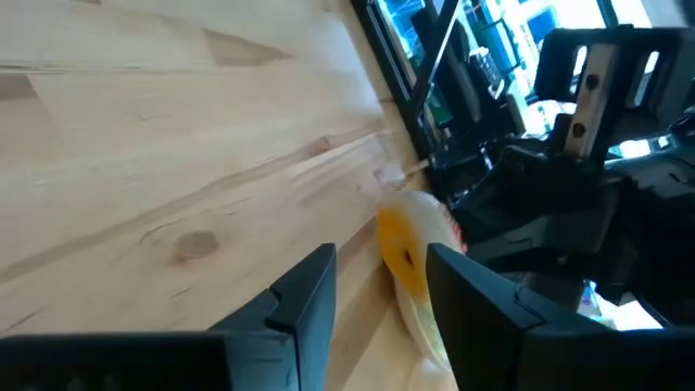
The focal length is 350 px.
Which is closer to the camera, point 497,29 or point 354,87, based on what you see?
point 354,87

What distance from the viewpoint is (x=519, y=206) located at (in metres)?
0.167

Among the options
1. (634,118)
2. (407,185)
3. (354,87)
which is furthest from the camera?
(407,185)

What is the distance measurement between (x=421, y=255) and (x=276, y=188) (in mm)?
166

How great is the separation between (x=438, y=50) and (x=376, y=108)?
5.58 inches

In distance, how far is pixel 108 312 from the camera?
16.6cm

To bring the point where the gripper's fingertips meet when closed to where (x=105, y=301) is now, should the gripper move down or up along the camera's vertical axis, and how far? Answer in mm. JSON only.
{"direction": "down", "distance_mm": 31}

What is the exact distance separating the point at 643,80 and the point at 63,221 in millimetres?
256

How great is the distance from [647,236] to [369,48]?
494 millimetres

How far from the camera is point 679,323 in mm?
150

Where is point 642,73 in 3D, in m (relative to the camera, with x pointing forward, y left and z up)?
(0.137, -0.113, 0.048)

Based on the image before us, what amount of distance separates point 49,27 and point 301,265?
20.5 cm

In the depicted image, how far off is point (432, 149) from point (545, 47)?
1.421 ft

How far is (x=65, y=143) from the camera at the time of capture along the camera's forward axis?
0.173 m

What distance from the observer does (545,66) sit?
16.4 centimetres

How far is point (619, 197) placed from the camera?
0.152 metres

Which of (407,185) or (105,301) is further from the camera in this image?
(407,185)

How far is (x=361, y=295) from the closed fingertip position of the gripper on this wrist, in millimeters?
241

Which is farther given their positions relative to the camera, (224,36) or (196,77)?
(224,36)

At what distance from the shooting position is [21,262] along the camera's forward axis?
147mm

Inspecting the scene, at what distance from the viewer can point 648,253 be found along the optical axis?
6.28 inches

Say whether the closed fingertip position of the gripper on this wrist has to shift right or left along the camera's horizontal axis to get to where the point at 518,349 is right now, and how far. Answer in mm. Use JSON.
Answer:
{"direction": "right", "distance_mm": 17}

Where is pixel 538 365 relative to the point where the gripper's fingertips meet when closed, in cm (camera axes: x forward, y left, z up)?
(-5.5, -1.8, -0.7)

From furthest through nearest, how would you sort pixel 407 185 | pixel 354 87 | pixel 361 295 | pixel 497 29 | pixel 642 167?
pixel 497 29
pixel 407 185
pixel 354 87
pixel 361 295
pixel 642 167

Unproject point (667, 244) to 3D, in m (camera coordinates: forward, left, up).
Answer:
(0.157, -0.141, -0.022)

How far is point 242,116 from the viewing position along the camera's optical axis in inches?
11.06

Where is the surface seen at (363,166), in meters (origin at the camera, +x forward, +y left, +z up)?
(0.423, -0.011, 0.036)
